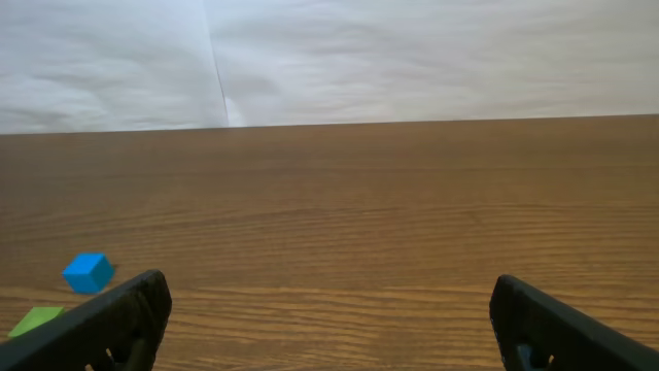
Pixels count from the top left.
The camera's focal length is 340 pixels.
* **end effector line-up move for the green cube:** Left 23 cm and down 14 cm.
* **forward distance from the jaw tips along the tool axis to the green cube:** 11 cm.
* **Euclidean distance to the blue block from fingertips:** 31 cm.
